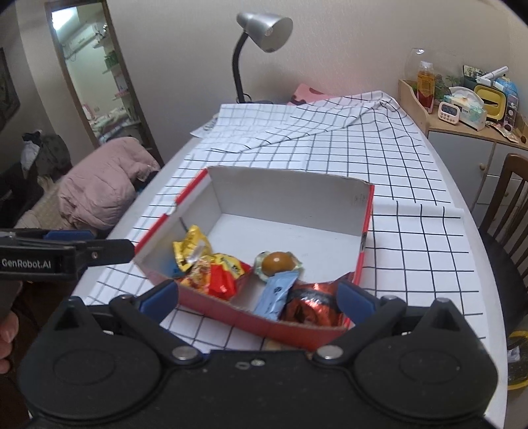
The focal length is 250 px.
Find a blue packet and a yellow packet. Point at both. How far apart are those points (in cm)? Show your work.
Blue packet: at (270, 306), depth: about 28.6 cm
Yellow packet: at (195, 246), depth: about 33.9 cm
Difference in the image plane: about 12.4 cm
Depth difference = 33.9 - 28.6 = 5.3 cm
Straight-line distance = sqrt(difference in the image plane^2 + depth difference^2) = sqrt(12.4^2 + 5.3^2) = 13.5 cm
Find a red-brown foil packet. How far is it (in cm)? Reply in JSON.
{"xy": [310, 303], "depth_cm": 25.9}
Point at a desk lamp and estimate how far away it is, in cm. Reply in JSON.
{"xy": [270, 30], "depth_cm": 54.5}
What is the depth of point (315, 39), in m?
0.744
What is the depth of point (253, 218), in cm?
46.3
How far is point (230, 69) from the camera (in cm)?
91.1
